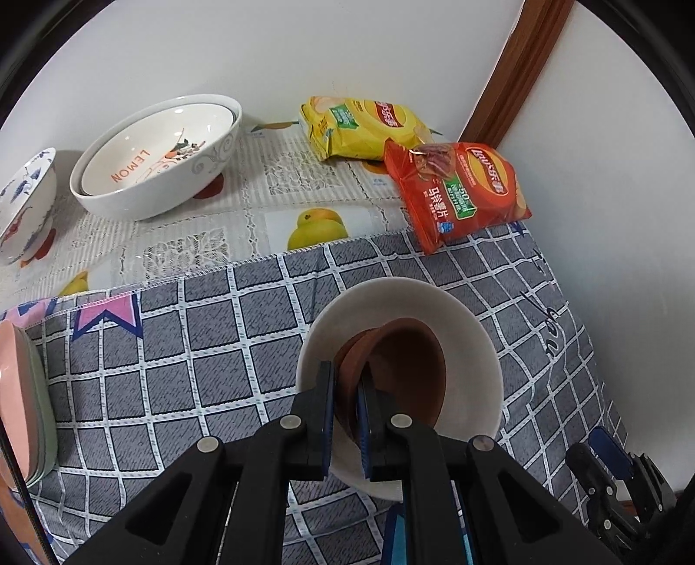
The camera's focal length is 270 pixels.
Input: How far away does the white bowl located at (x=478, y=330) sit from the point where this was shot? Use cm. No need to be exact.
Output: I'd estimate 15 cm.
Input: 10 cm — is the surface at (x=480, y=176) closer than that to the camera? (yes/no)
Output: no
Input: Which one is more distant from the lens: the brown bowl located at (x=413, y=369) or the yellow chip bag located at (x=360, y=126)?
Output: The yellow chip bag, it's more distant.
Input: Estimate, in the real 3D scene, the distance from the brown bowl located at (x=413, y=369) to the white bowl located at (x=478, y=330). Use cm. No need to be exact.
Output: Estimated: 5 cm.
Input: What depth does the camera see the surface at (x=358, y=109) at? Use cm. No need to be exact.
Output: Close to 26 cm.
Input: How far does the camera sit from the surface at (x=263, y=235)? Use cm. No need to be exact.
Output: Somewhere near 21 cm.
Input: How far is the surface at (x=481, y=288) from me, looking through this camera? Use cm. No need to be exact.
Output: Its depth is about 24 cm.
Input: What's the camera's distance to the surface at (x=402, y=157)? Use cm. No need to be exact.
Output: 23 cm from the camera.
